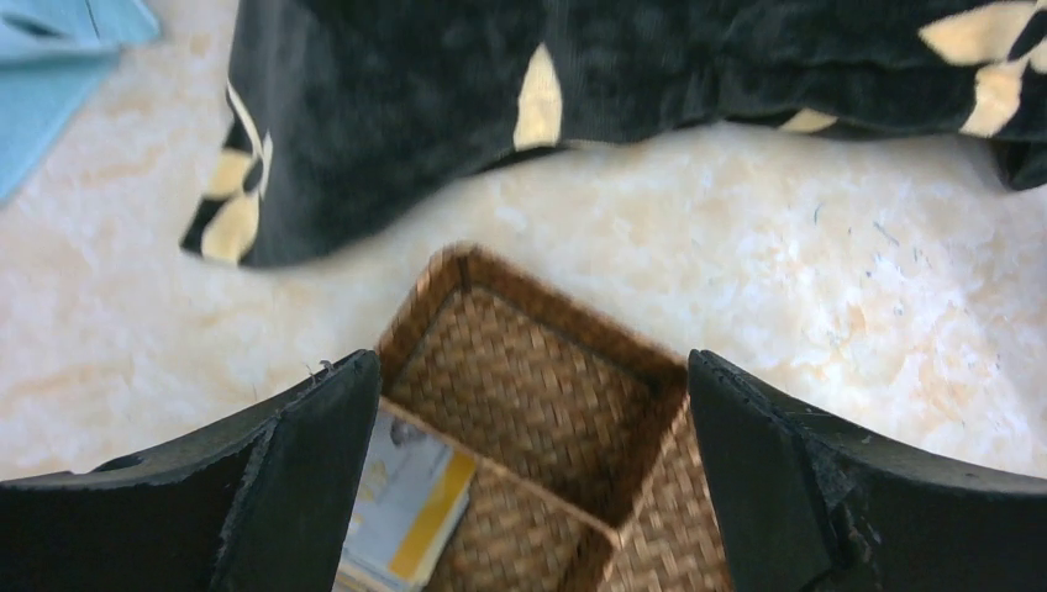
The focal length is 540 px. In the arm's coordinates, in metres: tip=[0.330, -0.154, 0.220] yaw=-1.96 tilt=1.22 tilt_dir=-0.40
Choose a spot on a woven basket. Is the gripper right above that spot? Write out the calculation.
Woven basket: at (551, 394)
Where the gripper would land: (517, 435)
Offset right in the image ≈ 0.021 m
Offset up in the image ≈ 0.027 m
Image right, in the arm's axes = (cos(yaw), sin(yaw)) = (cos(-1.96), sin(-1.96)) = (-0.379, -0.925)
Image up, in the arm's axes = (-sin(yaw), cos(yaw)) = (0.925, -0.379)
Move = offset right · image right + offset up · image up = 0.021 · (-0.379, -0.925) + 0.027 · (0.925, -0.379) = (0.017, -0.030) m
Goal = tip + move = (0.330, -0.154) + (0.017, -0.030) = (0.347, -0.184) m
Length of the move = √(0.017² + (-0.030)²) = 0.034 m
Lined up (within 0.02 m)? 0.034 ≥ 0.02, so no
